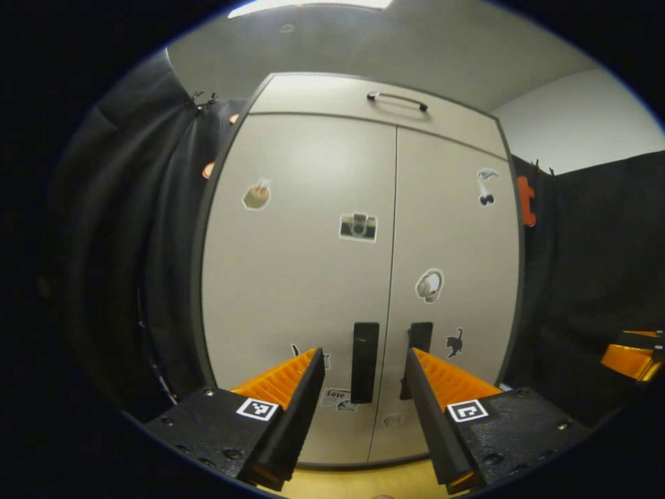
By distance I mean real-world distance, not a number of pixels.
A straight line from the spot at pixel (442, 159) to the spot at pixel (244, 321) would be thirty-nine centimetres long.
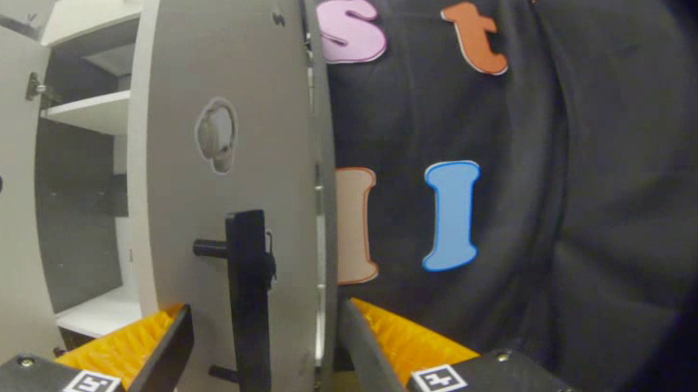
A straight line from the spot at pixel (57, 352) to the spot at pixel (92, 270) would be twenty-four centimetres long.
